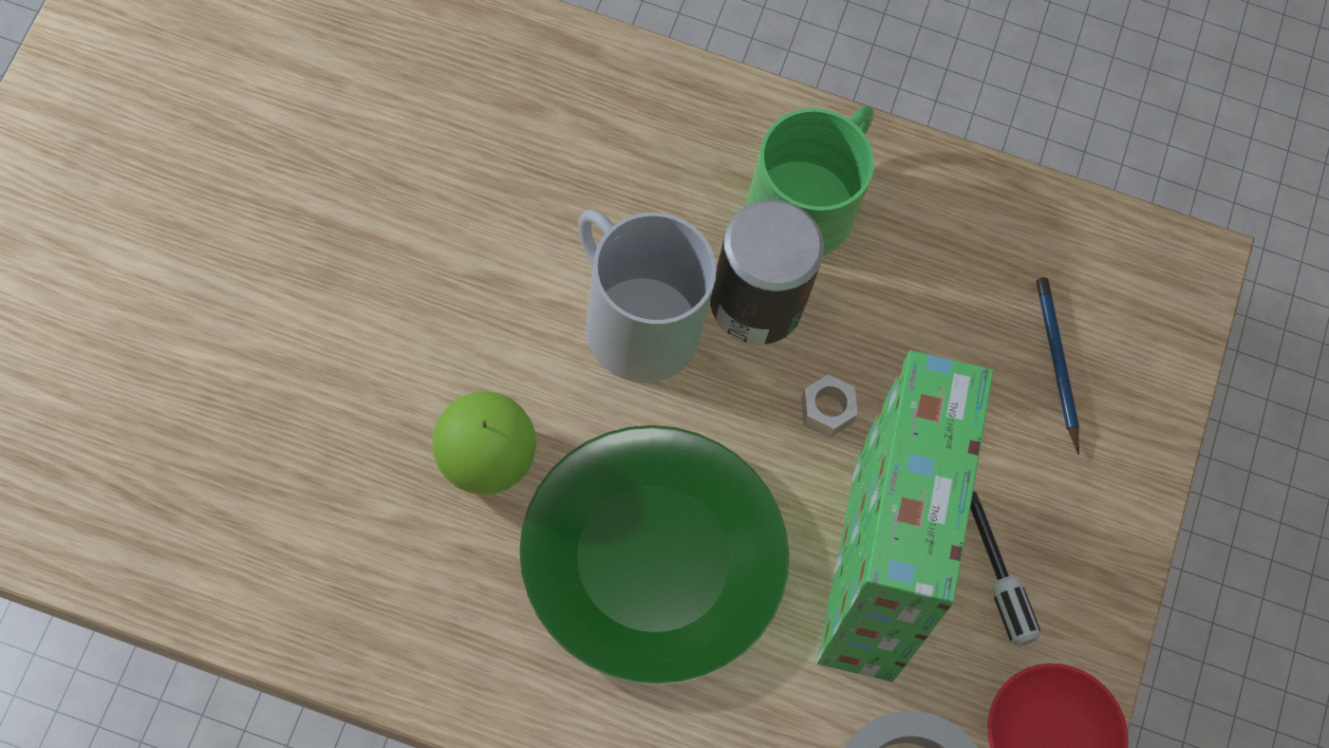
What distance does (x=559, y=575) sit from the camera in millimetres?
1522

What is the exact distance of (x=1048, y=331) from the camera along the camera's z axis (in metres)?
1.633

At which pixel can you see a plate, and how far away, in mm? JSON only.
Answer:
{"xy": [654, 554], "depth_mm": 1541}

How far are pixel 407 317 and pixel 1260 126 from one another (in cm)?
143.6

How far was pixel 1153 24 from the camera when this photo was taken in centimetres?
268.6

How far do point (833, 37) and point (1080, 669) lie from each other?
51.12 inches

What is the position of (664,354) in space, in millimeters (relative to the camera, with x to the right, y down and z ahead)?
(0, -14, 1548)

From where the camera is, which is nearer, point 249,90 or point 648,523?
point 648,523

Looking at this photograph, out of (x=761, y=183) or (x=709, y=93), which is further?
(x=709, y=93)

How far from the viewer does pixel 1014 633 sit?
5.011 feet

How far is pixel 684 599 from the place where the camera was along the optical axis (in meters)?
1.530

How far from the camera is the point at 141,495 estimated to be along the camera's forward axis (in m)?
1.529

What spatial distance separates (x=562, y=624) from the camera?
150.3 cm

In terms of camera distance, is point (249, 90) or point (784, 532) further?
point (249, 90)

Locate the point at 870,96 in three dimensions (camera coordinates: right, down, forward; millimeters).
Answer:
(257, -348, 2611)

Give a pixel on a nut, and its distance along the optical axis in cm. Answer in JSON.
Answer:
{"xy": [833, 391], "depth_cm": 159.4}

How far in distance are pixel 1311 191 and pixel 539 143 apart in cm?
131.3

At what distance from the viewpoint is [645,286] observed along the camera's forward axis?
5.323 ft

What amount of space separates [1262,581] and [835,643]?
110.5cm
